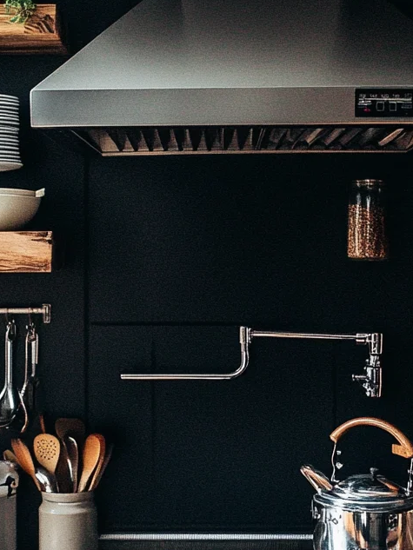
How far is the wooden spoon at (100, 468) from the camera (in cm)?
244.3
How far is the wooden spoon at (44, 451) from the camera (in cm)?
244.9
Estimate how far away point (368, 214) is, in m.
2.38
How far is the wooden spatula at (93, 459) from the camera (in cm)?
243.8
